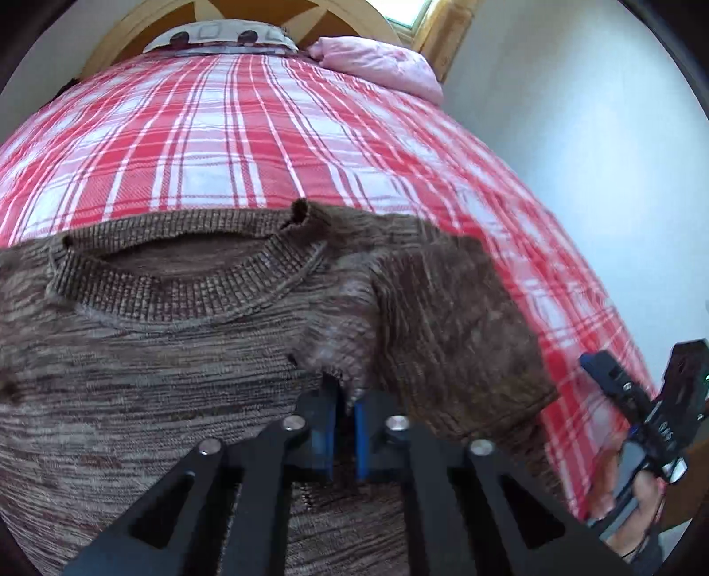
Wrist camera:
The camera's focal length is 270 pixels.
Operator: what is distance of point [481, 253] to the camera
A: 21.3 centimetres
B: 10.4 centimetres
C: 14.9 centimetres
D: 7.3 centimetres
Robot: A: 21.3 centimetres
Operator: Identify the one closer to the camera: point [318, 122] or point [257, 168].
A: point [318, 122]
B: point [257, 168]
Robot: B: point [257, 168]
Operator: Given point [399, 276] and point [177, 268], return the one farther from the camera.
A: point [177, 268]
B: point [399, 276]
Robot: B: point [399, 276]
